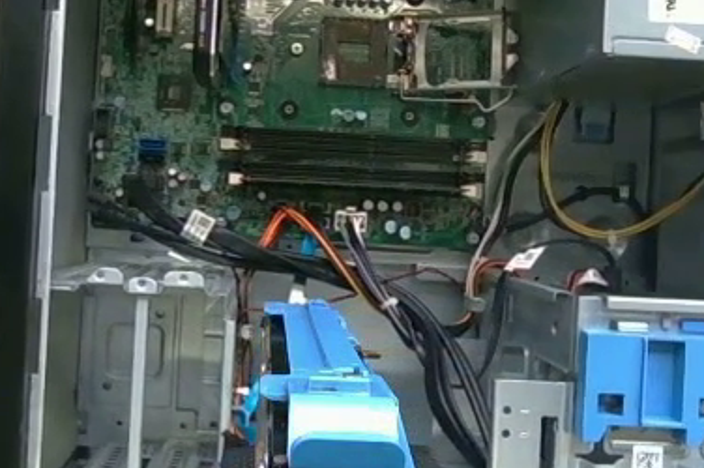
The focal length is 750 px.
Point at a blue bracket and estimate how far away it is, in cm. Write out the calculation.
Position in the image: (697, 382)
Edge pixels: (676, 430), (679, 322)
Size in the image = √((679 − 676)² + (430 − 322)²) = 108 px
Actual size ≈ 4.5 cm
Distance from the camera = focal length × actual size / size in the image = 750 × 4.5 / 108 = 31.2 cm
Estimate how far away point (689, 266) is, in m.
0.41
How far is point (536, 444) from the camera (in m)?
0.32
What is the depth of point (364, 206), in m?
0.45
